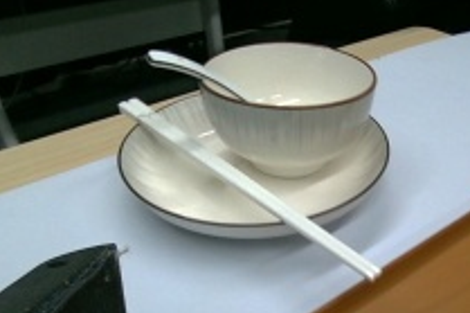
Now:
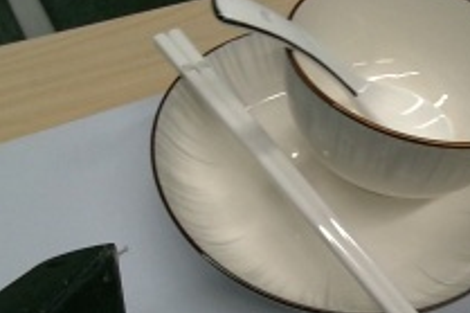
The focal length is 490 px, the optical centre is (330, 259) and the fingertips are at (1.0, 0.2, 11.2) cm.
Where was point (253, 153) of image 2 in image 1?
[189, 151]
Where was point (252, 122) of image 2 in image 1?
[186, 137]
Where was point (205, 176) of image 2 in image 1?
[162, 183]
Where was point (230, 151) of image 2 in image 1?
[177, 164]
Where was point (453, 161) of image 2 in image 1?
[310, 120]
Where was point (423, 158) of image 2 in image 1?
[290, 122]
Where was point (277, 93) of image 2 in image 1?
[210, 131]
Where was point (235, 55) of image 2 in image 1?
[177, 112]
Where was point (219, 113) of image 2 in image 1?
[163, 135]
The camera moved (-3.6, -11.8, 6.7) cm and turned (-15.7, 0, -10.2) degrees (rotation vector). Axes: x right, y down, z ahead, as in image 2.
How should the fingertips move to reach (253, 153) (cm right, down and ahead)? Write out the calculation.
Same point in image 1: (189, 151)
Lens distortion: small
Corrected for the turn = (189, 151) rotated by (15.7, 0, 10.2) degrees = (209, -30)
Parallax in y = -30 − 153 = -183 px
Pixels from centre = -30 − 259 = -289 px
Depth = (focal length × move down − pixels from centre × move ahead) / parallax = (490 × (-11.8) − (-289) × 6.7) / (-183) = (-5782 − (-1936.3)) / (-183) = -3845.7 / (-183) = 21.0 cm
Right of the camera = (x − centre x) × depth / focal length = (253 − 330) × 21.0 / 490 = -3.3 cm
Down from the camera = (y − centre y) × depth / focal length = (153 − 259) × 21.0 / 490 = -4.5 cm
From the fingertips = (right, down, depth) − fingertips = (-3.3, -4.5, 21.0) − (1.0, 0.2, 11.2) = (-4.3, -4.7, 9.8) cm
Between the fingers? no
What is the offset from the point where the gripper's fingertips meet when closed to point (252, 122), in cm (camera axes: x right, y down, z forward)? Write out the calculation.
Same point in image 1: (186, 137)
Lens distortion: small
Corrected for the turn = (186, 137) rotated by (15.7, 0, 10.2) degrees = (208, -48)
Parallax in y = -48 − 122 = -170 px
Pixels from centre = -48 − 259 = -307 px
Depth = (focal length × move down − pixels from centre × move ahead) / parallax = (490 × (-11.8) − (-307) × 6.7) / (-170) = (-5782 − (-2056.9)) / (-170) = -3725.1 / (-170) = 21.9 cm
Right of the camera = (x − centre x) × depth / focal length = (252 − 330) × 21.9 / 490 = -3.5 cm
Down from the camera = (y − centre y) × depth / focal length = (122 − 259) × 21.9 / 490 = -6.1 cm
From the fingertips = (right, down, depth) − fingertips = (-3.5, -6.1, 21.9) − (1.0, 0.2, 11.2) = (-4.5, -6.3, 10.7) cm
Between the fingers? no
